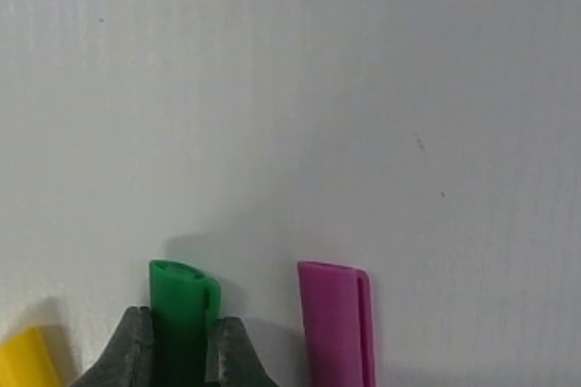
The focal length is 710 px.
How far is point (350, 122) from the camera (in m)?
0.143
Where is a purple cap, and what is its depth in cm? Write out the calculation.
Location: (334, 292)
Edges: (307, 349), (372, 342)
Size in pixels = sqrt((372 - 307)^2 + (349 - 342)^2) = 65 px
Physical size: about 1.4 cm
Distance from the camera = focal length * physical size / size in pixels = 710 * 1.4 / 65 = 15.3 cm
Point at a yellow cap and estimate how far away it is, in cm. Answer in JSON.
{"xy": [26, 382], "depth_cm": 14.7}
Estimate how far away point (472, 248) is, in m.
0.146
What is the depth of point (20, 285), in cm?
15.2
